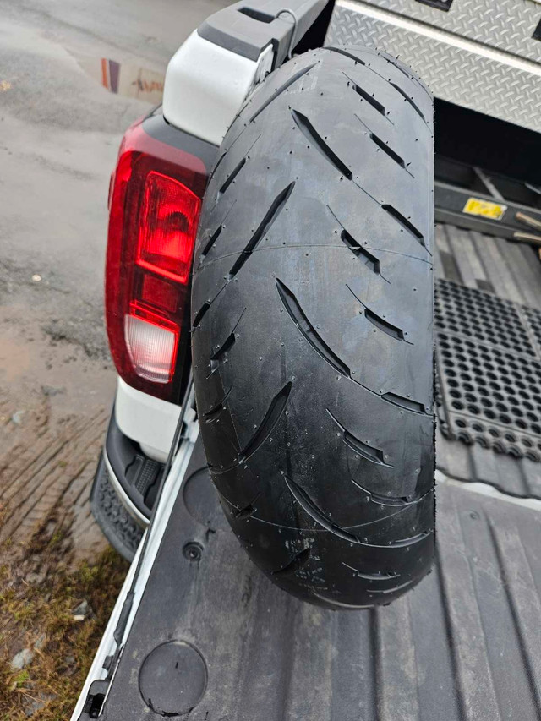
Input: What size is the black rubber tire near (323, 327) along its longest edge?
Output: 56.6 cm.
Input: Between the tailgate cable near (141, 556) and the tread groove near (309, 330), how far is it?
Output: 41.8 cm.
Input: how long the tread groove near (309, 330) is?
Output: 11.9 cm.
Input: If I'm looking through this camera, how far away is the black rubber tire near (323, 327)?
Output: 70.8 cm.
